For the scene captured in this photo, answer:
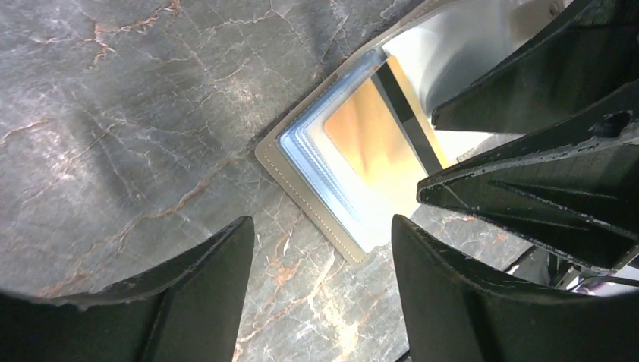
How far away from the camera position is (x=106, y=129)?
128 millimetres

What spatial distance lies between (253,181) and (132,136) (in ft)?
0.181

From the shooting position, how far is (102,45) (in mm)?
121

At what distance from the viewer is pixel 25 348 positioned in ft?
0.133

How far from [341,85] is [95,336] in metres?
0.138

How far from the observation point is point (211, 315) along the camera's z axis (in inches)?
3.65

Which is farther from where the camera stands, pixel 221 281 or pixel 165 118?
pixel 165 118

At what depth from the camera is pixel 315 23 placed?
0.513 ft

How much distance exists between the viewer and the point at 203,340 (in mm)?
87

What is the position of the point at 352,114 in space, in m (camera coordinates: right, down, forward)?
(0.016, -0.033, 0.163)

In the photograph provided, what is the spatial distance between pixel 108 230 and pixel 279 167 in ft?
0.258

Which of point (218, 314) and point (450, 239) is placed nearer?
point (218, 314)

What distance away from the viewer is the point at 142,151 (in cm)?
13.6

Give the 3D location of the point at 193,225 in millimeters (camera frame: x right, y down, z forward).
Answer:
(-59, 21, 155)

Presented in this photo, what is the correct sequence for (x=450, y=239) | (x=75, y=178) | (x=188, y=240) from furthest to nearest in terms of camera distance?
(x=450, y=239), (x=188, y=240), (x=75, y=178)

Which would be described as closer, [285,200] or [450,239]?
[285,200]

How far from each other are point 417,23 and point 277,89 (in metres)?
0.086

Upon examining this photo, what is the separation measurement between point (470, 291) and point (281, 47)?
12.9 centimetres

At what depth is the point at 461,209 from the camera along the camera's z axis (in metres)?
0.151

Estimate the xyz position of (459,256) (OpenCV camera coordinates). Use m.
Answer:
(0.042, 0.022, 0.097)

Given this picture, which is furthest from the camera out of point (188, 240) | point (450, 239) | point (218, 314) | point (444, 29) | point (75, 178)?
point (450, 239)

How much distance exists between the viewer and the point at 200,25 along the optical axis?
13.4 cm

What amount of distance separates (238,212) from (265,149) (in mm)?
34
